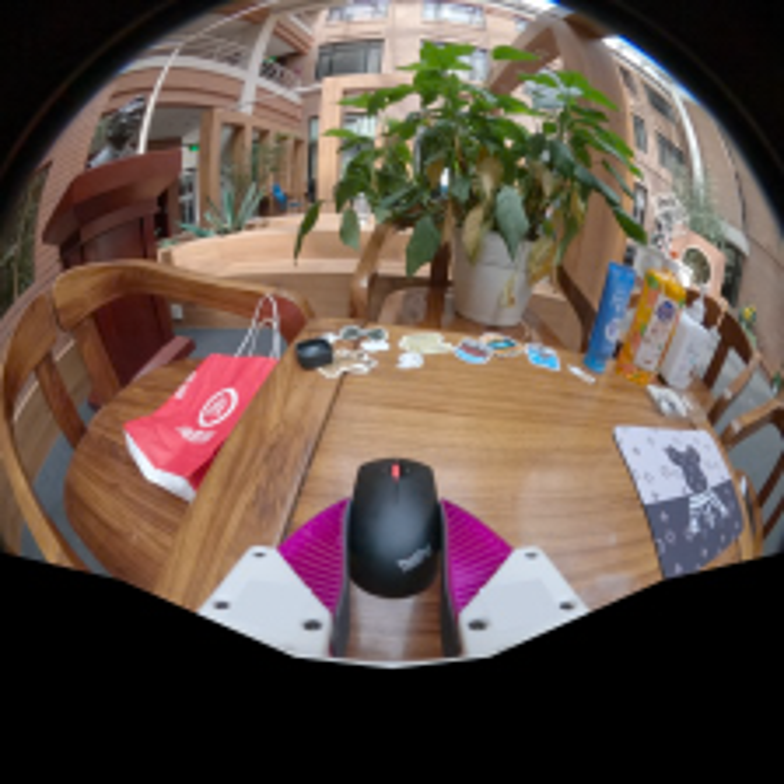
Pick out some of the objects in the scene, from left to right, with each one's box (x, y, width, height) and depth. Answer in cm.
- red paper bag: [122, 304, 158, 196]; 36.5 cm
- small black object: [298, 340, 34, 28]; 32.8 cm
- colorful sticker: [399, 332, 56, 22]; 39.9 cm
- colorful sticker: [455, 340, 39, 24]; 38.4 cm
- colorful sticker: [480, 332, 45, 25]; 40.8 cm
- colorful sticker: [525, 343, 35, 28]; 39.7 cm
- wooden chair: [556, 262, 39, 92]; 65.7 cm
- blue cylindrical can: [584, 262, 50, 112]; 31.8 cm

